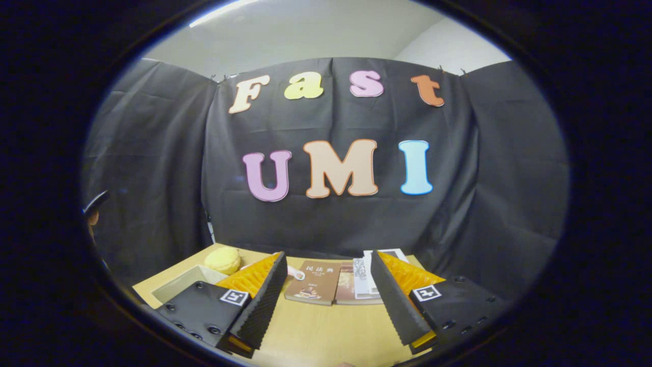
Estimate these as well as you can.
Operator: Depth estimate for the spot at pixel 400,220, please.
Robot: around 31.3 in
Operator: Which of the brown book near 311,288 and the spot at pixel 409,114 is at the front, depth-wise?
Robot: the brown book near 311,288
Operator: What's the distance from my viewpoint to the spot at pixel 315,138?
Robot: around 33.7 in
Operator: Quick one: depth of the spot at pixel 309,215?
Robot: around 34.7 in
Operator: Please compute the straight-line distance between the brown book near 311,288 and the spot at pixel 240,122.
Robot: around 45.0 in
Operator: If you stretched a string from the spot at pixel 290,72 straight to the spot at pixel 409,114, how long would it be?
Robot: around 33.6 in
